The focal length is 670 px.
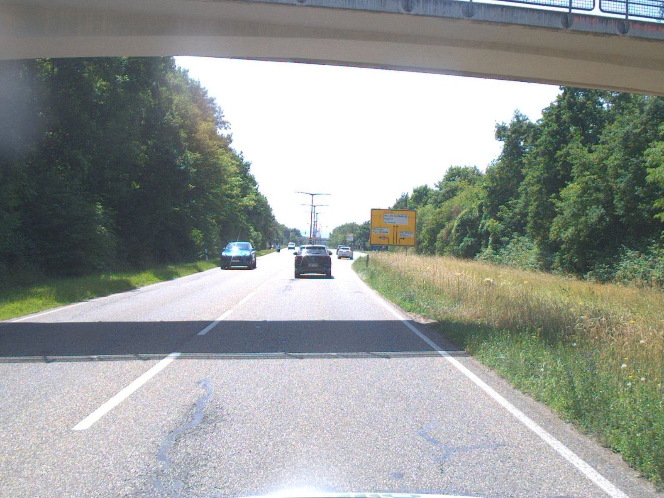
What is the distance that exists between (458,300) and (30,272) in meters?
15.5

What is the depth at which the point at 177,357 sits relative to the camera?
893 centimetres

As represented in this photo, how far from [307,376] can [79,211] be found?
74.2 ft

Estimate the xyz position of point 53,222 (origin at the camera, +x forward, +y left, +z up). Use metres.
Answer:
(26.20, 10.89, 0.99)

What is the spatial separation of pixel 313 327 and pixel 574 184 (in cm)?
3195

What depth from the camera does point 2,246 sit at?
22029 millimetres

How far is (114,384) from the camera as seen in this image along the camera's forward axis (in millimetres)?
7186

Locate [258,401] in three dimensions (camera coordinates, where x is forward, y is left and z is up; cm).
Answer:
(647, 71, -140)

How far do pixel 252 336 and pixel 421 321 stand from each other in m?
4.61

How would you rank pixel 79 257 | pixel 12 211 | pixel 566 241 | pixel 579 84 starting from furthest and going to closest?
pixel 566 241, pixel 79 257, pixel 12 211, pixel 579 84

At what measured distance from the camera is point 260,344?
10.3 m

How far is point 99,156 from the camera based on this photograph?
30.7 m

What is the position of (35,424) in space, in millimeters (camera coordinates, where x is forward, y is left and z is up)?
(5582, 2461, -1393)

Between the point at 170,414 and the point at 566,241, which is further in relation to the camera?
the point at 566,241

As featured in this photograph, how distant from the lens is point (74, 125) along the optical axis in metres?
29.2

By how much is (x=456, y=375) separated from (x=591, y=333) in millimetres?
2767

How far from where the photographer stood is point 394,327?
1260 cm

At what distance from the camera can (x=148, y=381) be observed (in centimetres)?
738

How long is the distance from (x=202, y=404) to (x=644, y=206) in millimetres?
33682

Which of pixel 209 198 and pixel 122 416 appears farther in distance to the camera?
pixel 209 198

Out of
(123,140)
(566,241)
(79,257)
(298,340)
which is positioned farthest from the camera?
(566,241)

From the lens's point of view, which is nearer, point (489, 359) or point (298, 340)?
point (489, 359)

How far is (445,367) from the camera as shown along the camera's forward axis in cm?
847
